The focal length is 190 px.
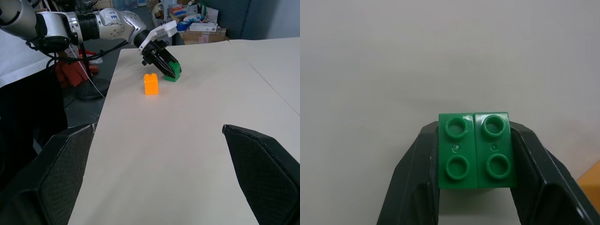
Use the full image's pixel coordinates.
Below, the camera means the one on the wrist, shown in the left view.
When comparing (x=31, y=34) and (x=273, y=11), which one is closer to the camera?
(x=31, y=34)

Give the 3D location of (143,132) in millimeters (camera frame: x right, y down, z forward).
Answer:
(-7, 38, 343)

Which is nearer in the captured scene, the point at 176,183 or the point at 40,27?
the point at 176,183

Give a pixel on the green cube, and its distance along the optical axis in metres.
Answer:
[177,71], 0.459 metres

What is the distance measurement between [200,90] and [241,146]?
0.38 m

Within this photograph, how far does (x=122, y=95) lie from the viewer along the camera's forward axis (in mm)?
449

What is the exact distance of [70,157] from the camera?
0.07 m

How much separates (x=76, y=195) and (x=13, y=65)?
22.50 inches

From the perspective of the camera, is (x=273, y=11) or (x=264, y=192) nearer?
(x=264, y=192)

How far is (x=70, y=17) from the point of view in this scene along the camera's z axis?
373 mm

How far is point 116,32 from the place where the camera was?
1.375 ft

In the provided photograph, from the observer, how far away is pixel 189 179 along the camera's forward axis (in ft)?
0.85

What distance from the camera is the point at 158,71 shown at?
0.53 meters

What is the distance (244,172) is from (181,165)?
0.21 metres

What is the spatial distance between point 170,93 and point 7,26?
1.083 feet

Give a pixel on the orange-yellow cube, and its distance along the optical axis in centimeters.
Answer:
[151,84], 42.5 centimeters

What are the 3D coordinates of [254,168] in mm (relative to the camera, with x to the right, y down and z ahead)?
(43, 23, 74)

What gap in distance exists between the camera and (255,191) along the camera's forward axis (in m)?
0.07

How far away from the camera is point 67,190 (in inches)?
2.66
